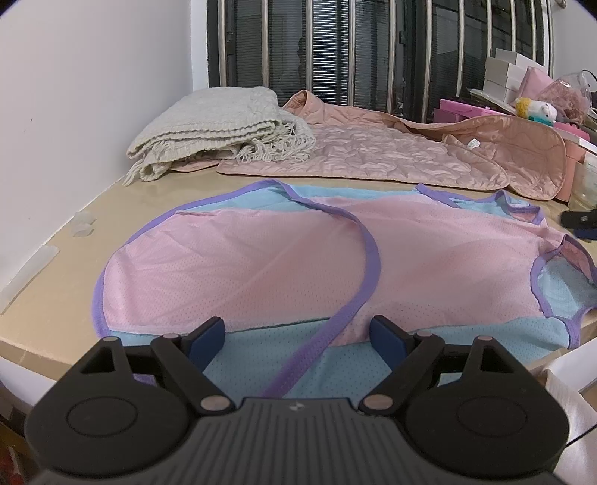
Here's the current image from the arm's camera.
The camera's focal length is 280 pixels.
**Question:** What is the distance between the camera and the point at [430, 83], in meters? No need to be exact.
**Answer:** 0.75

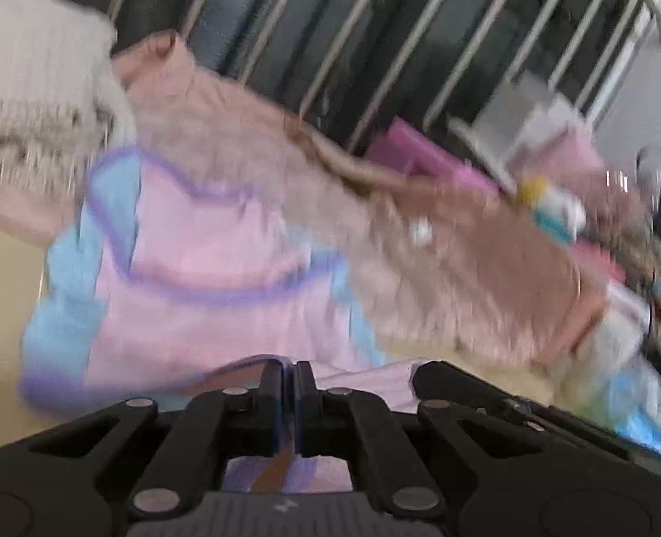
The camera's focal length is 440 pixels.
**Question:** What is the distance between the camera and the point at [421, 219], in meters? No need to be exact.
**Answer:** 0.72

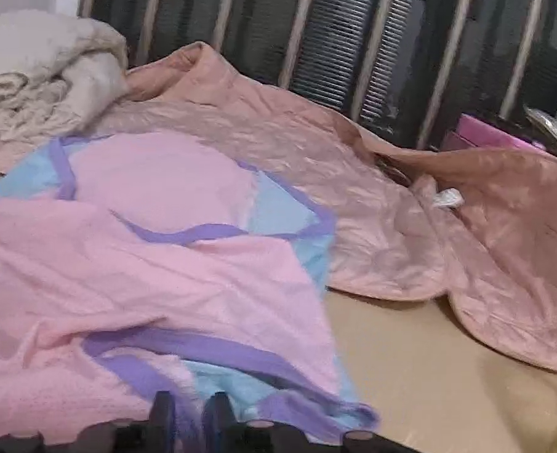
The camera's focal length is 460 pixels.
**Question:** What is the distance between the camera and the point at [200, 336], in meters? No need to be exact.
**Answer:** 0.18

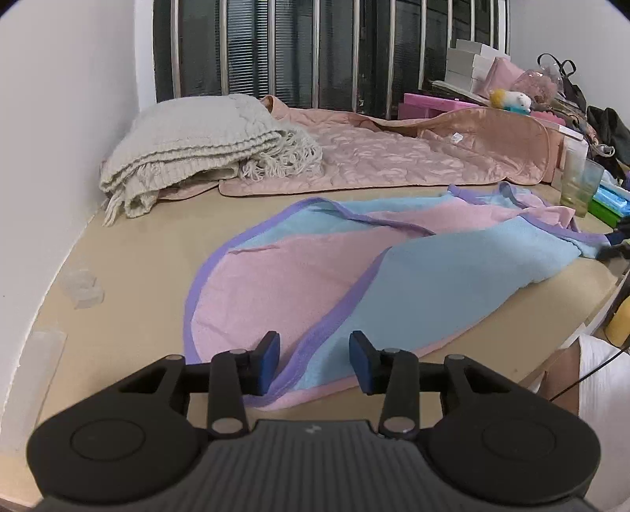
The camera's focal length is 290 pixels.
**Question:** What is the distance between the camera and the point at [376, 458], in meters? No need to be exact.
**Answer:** 0.05

